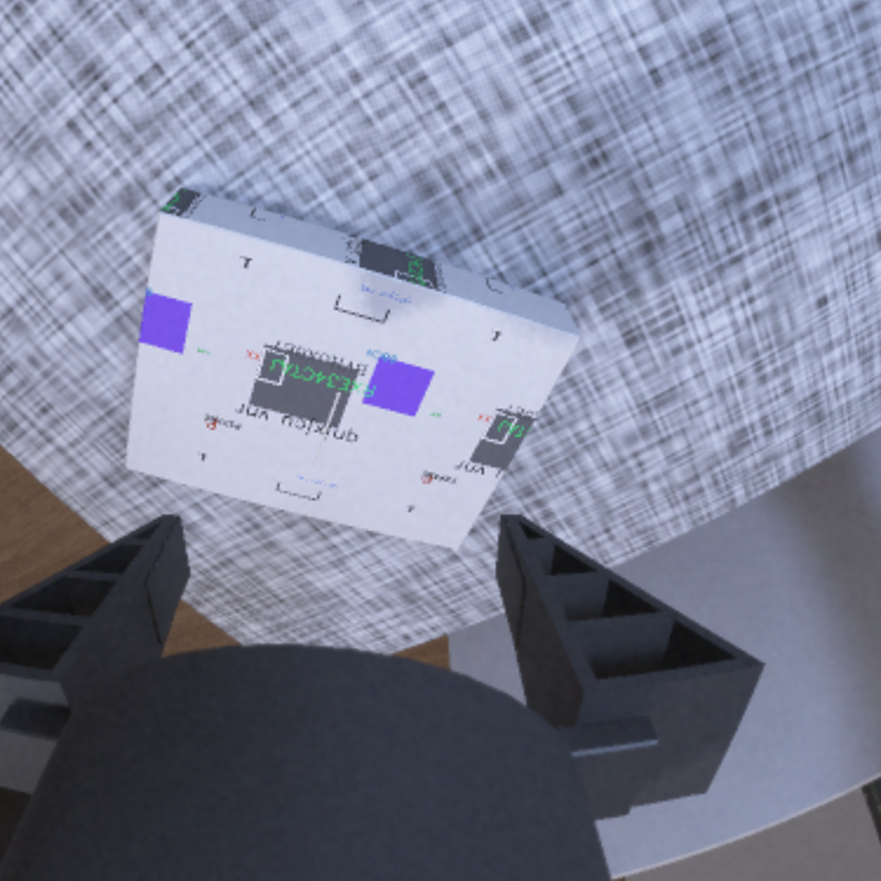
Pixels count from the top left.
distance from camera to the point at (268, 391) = 10.9in
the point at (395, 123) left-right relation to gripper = Right
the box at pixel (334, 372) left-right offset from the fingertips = 0.3in to the left
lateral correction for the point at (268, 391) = Left
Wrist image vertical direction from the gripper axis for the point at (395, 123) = Up
